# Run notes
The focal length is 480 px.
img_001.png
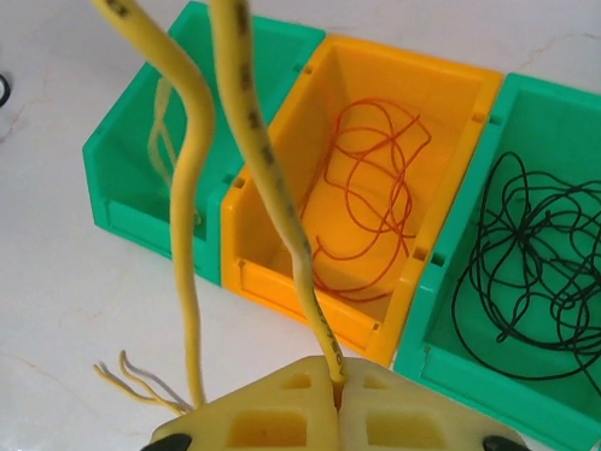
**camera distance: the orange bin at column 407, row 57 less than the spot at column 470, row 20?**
yes

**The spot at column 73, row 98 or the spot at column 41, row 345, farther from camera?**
spot at column 73, row 98

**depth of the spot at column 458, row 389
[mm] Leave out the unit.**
250

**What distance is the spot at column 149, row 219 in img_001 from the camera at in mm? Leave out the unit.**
334

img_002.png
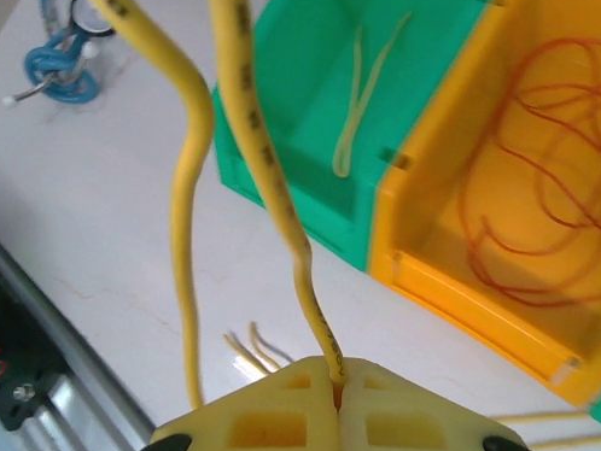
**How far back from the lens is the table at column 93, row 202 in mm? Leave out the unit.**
410

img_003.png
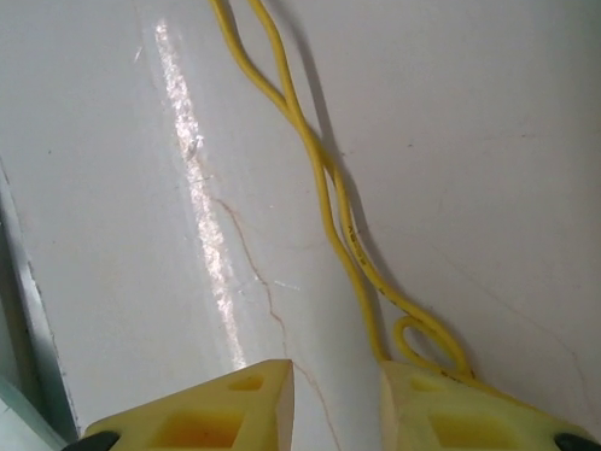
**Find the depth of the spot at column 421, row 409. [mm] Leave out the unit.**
70

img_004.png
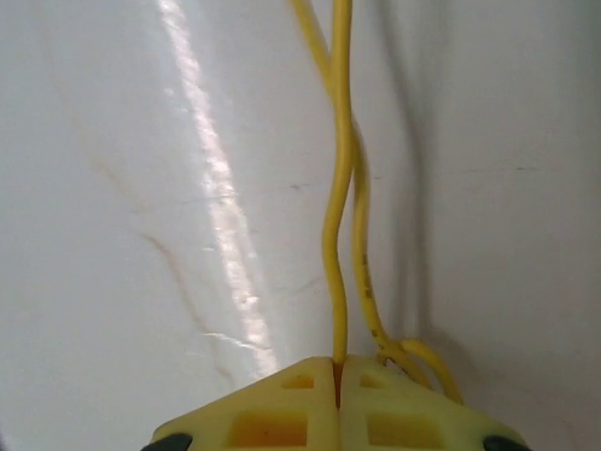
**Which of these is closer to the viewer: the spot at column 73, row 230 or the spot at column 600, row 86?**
spot at column 600, row 86

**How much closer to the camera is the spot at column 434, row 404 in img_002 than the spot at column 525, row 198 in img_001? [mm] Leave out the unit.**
234

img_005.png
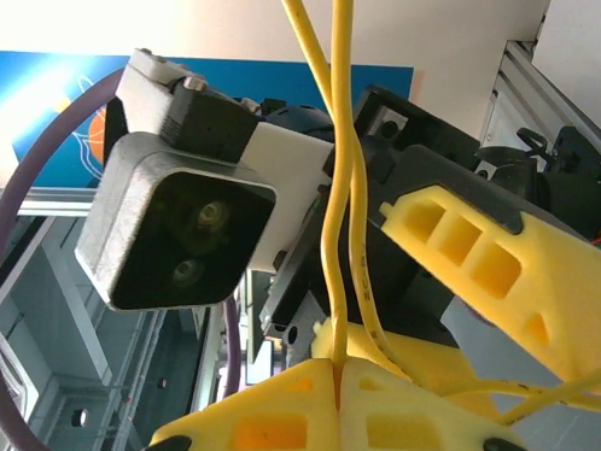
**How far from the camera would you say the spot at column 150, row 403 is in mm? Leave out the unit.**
5061

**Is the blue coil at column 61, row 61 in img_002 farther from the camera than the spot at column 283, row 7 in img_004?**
yes

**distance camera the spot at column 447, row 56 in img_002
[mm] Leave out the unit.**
218

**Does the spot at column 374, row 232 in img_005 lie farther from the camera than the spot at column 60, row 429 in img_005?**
no

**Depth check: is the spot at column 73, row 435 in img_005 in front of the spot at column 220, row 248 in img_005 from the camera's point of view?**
no

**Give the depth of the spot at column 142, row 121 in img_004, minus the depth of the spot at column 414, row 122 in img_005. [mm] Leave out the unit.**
-56

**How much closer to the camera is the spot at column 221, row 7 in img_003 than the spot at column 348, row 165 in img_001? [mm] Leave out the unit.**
229

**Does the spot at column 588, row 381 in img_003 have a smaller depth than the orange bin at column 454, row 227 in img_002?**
yes

